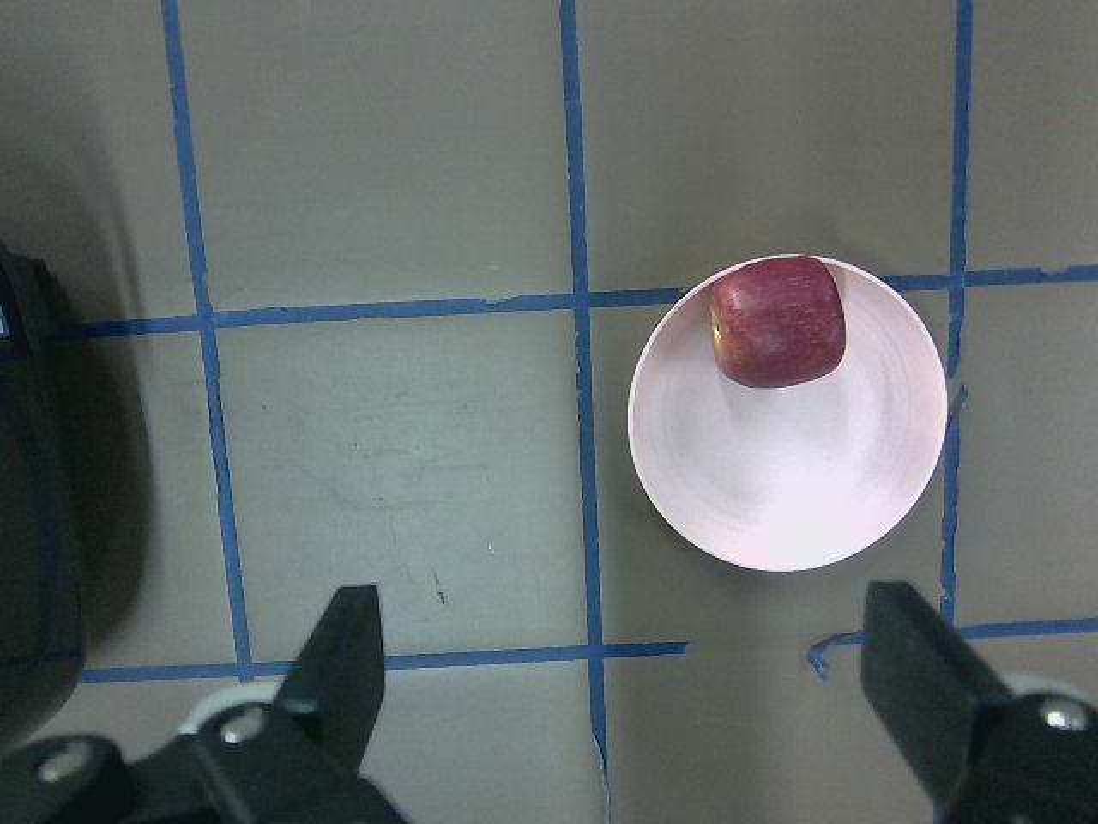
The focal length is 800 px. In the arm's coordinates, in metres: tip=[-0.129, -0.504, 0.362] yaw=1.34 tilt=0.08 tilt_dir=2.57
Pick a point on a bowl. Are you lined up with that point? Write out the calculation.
Bowl: pixel (786, 479)
Spot straight below the gripper: (578, 397)
Gap right in the image ≈ 0.135 m
Gap up in the image ≈ -0.057 m
Image right, in the arm's axes = (cos(yaw), sin(yaw)) = (cos(1.34), sin(1.34)) = (0.229, 0.973)
Image up, in the arm's axes = (-sin(yaw), cos(yaw)) = (-0.973, 0.229)
Move = gap right × image right + gap up × image up = 0.135 × (0.229, 0.973) + (-0.057) × (-0.973, 0.229) = (0.086, 0.118) m
New position = tip + move = (-0.129, -0.504) + (0.086, 0.118) = (-0.043, -0.386) m
Length of the move = √(0.086² + 0.118²) = 0.146 m
Lined up (within 0.02 m)? 0.146 ≥ 0.02, so no
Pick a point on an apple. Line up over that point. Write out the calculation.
Apple: pixel (776, 309)
Spot straight below the gripper: (578, 397)
Gap right in the image ≈ 0.106 m
Gap up in the image ≈ 0.055 m
Image right, in the arm's axes = (cos(yaw), sin(yaw)) = (cos(1.34), sin(1.34)) = (0.229, 0.973)
Image up, in the arm's axes = (-sin(yaw), cos(yaw)) = (-0.973, 0.229)
Move = gap right × image right + gap up × image up = 0.106 × (0.229, 0.973) + 0.055 × (-0.973, 0.229) = (-0.029, 0.116) m
New position = tip + move = (-0.129, -0.504) + (-0.029, 0.116) = (-0.158, -0.388) m
Length of the move = √((-0.029)² + 0.116²) = 0.120 m
Lined up before moving (within 0.02 m)? 0.120 ≥ 0.02, so no
